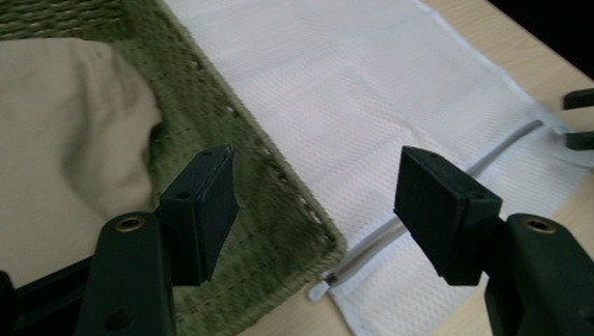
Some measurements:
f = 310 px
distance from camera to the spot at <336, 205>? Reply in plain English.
Measured from the camera, the spot at <336, 205> is 30 centimetres away.

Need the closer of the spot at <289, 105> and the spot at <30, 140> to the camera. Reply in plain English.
In this photo, of the spot at <289, 105> and the spot at <30, 140>, the one closer to the camera is the spot at <30, 140>.

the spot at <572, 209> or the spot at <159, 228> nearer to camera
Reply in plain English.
Of the spot at <159, 228> and the spot at <572, 209>, the one nearer the lens is the spot at <159, 228>.

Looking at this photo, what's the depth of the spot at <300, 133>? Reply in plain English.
The spot at <300, 133> sits 33 centimetres from the camera.

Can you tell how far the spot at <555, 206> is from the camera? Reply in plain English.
The distance between the lens and the spot at <555, 206> is 33 centimetres.

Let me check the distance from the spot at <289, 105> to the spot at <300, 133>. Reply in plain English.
The estimated distance from the spot at <300, 133> to the spot at <289, 105> is 4 centimetres.

